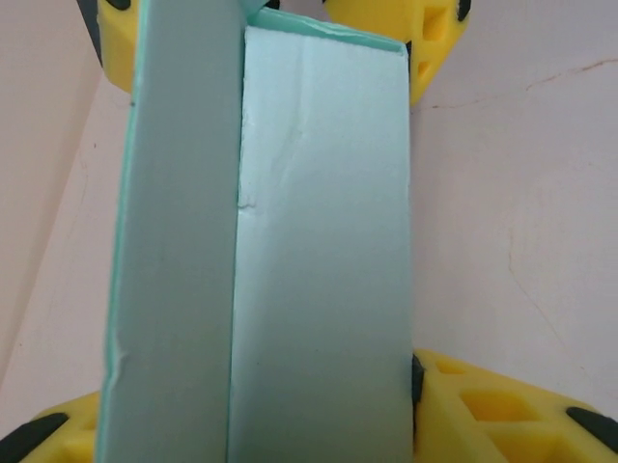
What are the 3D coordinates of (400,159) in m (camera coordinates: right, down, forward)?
(0.021, -0.016, 0.086)

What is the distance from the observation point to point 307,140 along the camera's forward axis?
3.24 inches

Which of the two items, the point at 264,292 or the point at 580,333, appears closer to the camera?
the point at 264,292

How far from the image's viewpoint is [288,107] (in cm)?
8.3

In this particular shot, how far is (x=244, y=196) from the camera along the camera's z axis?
0.078 m

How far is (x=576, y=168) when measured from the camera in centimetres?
17.1

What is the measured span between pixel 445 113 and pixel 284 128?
164 millimetres

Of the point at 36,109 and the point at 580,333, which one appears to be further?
the point at 36,109

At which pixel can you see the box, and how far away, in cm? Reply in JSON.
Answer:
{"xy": [309, 251], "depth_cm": 7.8}

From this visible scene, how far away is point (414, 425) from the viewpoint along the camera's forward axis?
0.079 meters

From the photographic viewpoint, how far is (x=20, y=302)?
1.615 ft

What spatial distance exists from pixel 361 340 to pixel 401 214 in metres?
0.029

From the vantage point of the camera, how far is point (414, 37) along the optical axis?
4.67 inches

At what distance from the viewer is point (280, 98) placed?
0.083 meters

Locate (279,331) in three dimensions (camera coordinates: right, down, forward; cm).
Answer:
(-0.6, 2.0, 7.5)

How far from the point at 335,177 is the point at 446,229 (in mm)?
134

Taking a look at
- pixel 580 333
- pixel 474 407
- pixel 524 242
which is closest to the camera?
pixel 474 407

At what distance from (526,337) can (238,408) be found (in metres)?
0.145
